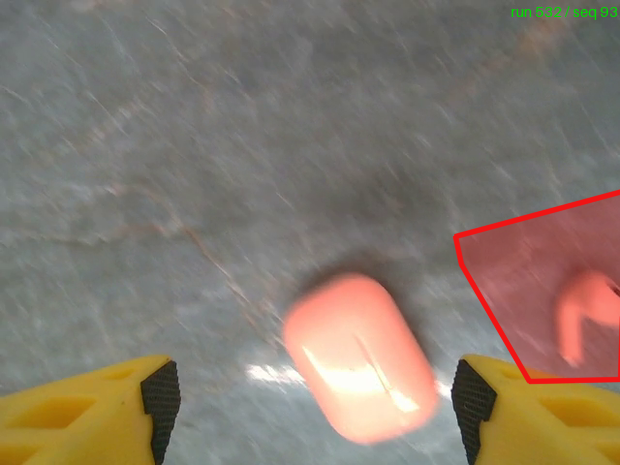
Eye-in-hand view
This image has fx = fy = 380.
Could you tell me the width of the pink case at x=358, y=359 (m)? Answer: Roughly 0.043 metres.
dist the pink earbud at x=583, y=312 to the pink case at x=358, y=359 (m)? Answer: Roughly 0.078 metres.
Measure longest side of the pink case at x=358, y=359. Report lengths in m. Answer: Roughly 0.061 metres.
